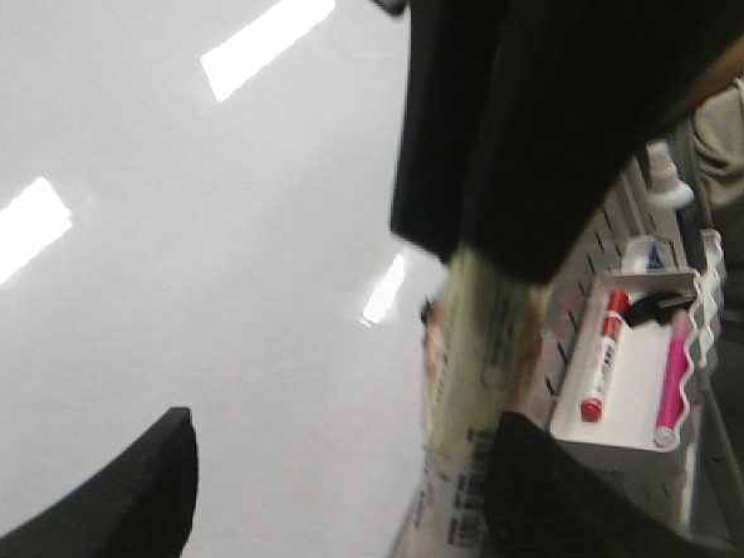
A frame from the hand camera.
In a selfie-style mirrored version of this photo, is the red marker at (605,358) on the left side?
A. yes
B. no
A
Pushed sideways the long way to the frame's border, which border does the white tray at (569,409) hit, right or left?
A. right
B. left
B
